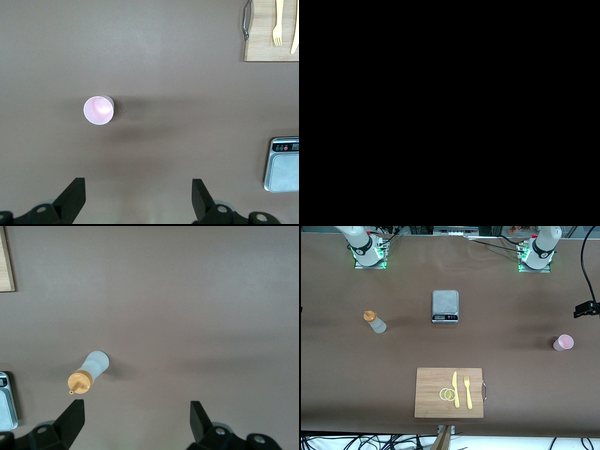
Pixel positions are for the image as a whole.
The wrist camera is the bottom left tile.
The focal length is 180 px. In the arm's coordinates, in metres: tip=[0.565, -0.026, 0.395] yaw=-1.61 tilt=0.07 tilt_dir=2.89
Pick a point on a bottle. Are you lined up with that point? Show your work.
Bottle: pixel (89, 373)
Where the gripper would land: (147, 334)
Gap right in the picture ~ -0.136 m
Gap up in the picture ~ -0.068 m
Picture right, in the arm's axes = (cos(yaw), sin(yaw)) = (cos(-1.61), sin(-1.61)) = (-0.039, -0.999)
Picture up, in the arm's axes = (-sin(yaw), cos(yaw)) = (0.999, -0.039)
Move = gap right * picture right + gap up * picture up = -0.136 * (-0.039, -0.999) + (-0.068) * (0.999, -0.039) = (-0.063, 0.139) m
New position = tip + move = (0.565, -0.026) + (-0.063, 0.139) = (0.502, 0.113) m
Length of the move = sqrt((-0.063)**2 + 0.139**2) = 0.153 m
Lined up (within 0.02 m)? 0.153 >= 0.02, so no
